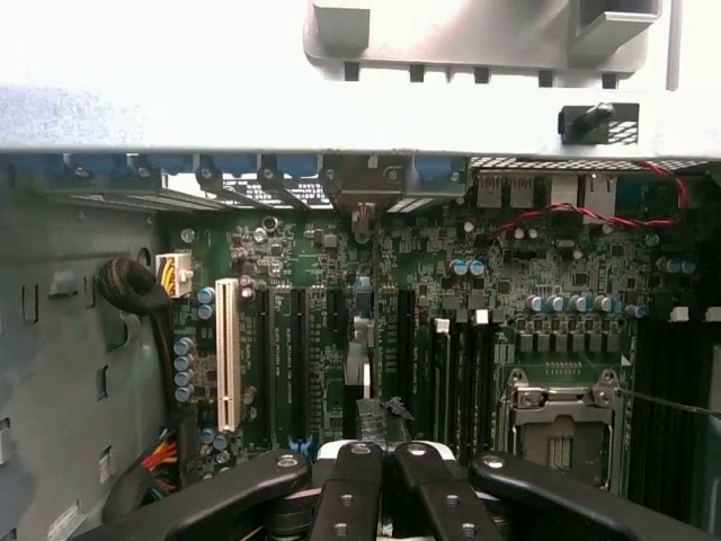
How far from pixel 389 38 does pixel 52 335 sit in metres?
0.231

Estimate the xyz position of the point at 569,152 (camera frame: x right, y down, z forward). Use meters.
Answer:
(0.051, -0.030, 0.107)

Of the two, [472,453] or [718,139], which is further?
[472,453]

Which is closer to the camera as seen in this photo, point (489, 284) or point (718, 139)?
point (718, 139)

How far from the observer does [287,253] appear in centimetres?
25.6

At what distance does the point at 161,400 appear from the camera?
0.258m

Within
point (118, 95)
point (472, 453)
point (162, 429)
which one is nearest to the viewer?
point (118, 95)

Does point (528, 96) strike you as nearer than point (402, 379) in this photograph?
Yes

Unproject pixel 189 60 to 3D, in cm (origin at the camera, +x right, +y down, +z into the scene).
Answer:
(-9.9, -12.6, 25.8)

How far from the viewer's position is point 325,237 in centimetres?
25.6

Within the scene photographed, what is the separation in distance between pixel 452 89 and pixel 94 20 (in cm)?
25.2

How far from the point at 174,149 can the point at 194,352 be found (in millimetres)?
178

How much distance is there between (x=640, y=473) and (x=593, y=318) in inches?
4.00

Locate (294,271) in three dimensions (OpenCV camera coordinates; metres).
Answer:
(-0.038, -0.003, 0.257)

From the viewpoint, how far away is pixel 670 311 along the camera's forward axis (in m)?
0.250

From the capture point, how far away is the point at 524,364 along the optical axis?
263 mm

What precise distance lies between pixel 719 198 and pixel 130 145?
30.5 centimetres

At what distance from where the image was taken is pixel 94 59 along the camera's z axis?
10.00 inches

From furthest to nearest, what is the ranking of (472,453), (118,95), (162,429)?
(472,453) > (162,429) > (118,95)

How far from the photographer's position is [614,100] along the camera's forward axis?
10.6 cm

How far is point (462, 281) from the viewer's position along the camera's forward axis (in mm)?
259

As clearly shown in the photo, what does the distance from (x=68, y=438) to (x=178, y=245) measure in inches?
4.53

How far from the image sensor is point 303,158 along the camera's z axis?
0.445 ft
